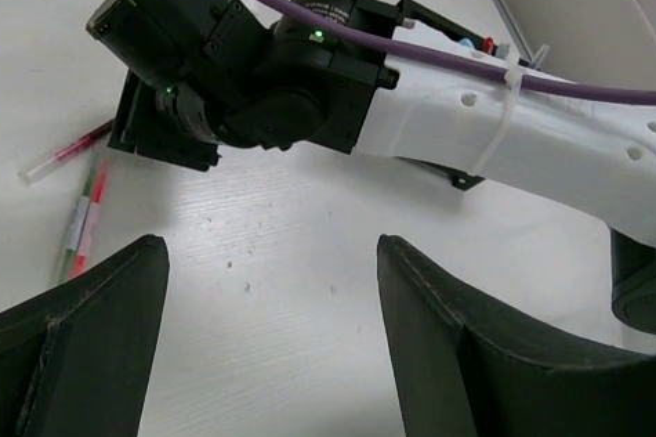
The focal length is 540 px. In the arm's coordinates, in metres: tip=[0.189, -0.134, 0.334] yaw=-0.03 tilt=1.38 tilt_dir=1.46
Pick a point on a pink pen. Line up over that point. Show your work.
Pink pen: at (44, 165)
Going straight down, the gripper lands at: (116, 387)
Error right in the image: about -0.086 m
Error up in the image: about 0.175 m
Image right, in the arm's axes = (cos(yaw), sin(yaw)) = (cos(-0.03), sin(-0.03)) = (1.000, -0.030)
Image up, in the arm's axes = (-sin(yaw), cos(yaw)) = (0.030, 1.000)
Move = error right * image right + error up * image up = -0.086 * (1.000, -0.030) + 0.175 * (0.030, 1.000) = (-0.081, 0.178) m
Goal = tip + move = (0.189, -0.134) + (-0.081, 0.178) = (0.108, 0.044) m
Distance to move = sqrt((-0.081)^2 + 0.178^2) = 0.196 m
Lined up before moving (within 0.02 m)? 0.196 >= 0.02, so no
